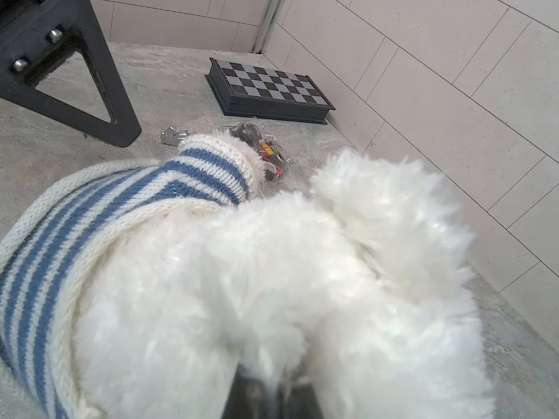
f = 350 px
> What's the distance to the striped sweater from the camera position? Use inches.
4.8 inches.
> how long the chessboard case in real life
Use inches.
10.2 inches.
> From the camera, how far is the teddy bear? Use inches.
4.4 inches.
